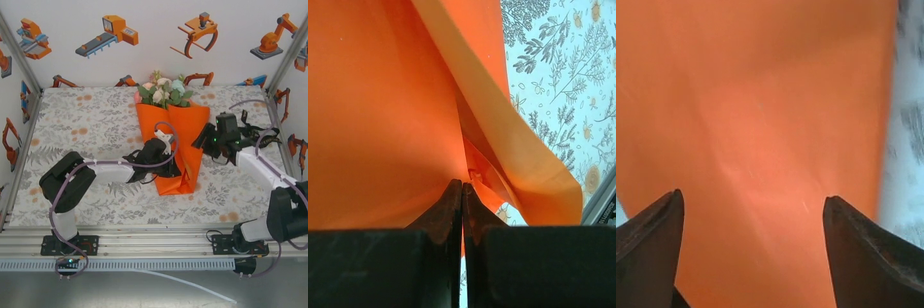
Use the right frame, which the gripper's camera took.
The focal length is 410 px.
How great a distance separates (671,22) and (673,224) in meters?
0.165

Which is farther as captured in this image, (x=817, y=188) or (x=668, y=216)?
(x=817, y=188)

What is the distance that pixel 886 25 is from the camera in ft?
0.672

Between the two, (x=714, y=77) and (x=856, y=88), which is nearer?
(x=856, y=88)

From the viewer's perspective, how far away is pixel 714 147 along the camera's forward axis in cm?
27.1

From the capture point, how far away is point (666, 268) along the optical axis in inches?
4.72

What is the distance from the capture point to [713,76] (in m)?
0.254

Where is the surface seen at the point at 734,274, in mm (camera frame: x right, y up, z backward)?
(-25, -83, -277)

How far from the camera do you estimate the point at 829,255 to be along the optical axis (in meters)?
0.138

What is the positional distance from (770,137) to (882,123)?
0.068 meters

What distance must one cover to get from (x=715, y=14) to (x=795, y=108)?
0.074 m

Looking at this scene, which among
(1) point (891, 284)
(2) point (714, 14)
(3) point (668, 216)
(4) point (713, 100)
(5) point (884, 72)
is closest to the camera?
(1) point (891, 284)

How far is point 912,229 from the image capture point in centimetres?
22.9

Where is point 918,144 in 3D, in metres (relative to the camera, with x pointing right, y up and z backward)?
(0.078, 0.005, -0.215)

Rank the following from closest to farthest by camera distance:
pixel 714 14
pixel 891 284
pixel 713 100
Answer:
pixel 891 284 → pixel 714 14 → pixel 713 100

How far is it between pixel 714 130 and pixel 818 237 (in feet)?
0.315

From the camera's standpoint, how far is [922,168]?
21.8 cm

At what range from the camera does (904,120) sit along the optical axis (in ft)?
0.707

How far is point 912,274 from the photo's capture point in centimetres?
7.7

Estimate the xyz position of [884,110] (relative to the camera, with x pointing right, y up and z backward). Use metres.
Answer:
(0.061, 0.023, -0.219)

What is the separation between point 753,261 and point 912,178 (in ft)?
0.402

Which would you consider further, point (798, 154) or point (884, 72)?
point (798, 154)
